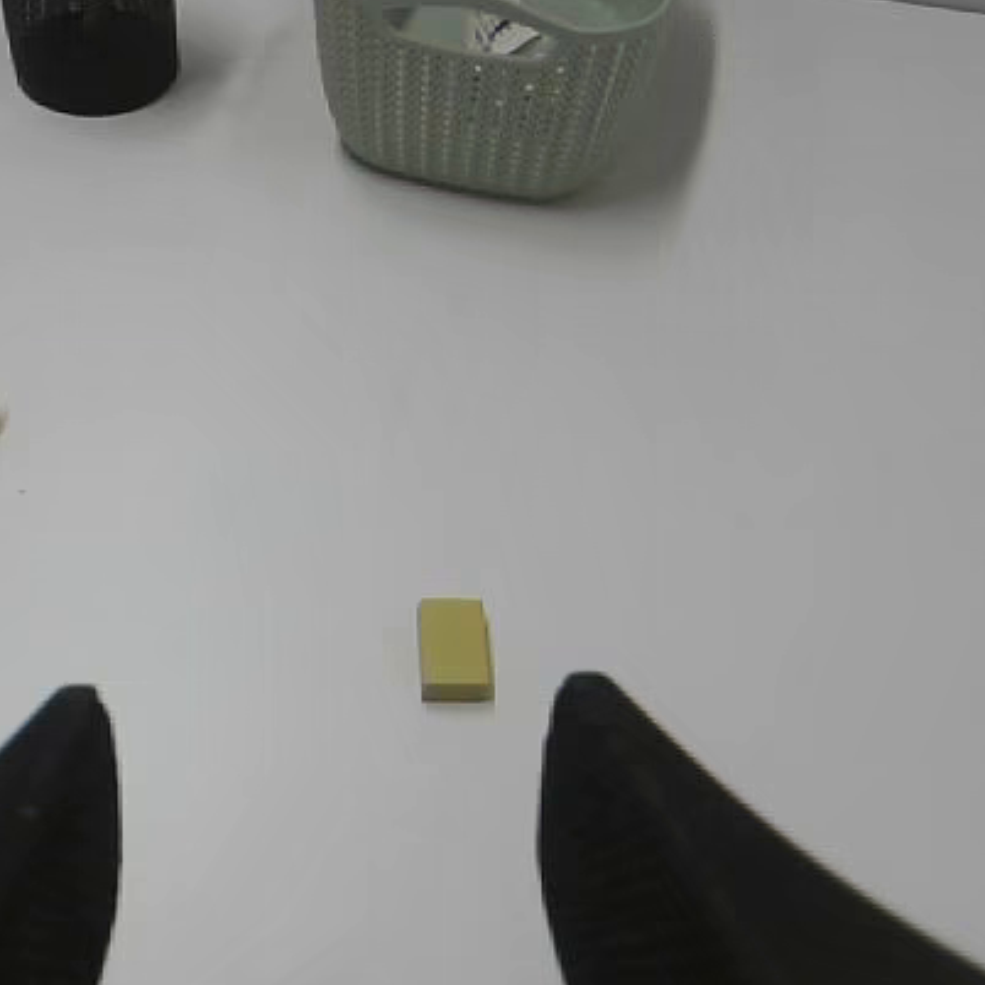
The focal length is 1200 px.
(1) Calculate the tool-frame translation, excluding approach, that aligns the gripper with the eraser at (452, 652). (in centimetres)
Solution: Right: 4.0 centimetres, down: 12.0 centimetres.
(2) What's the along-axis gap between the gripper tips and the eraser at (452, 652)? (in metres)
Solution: Roughly 0.226 metres.
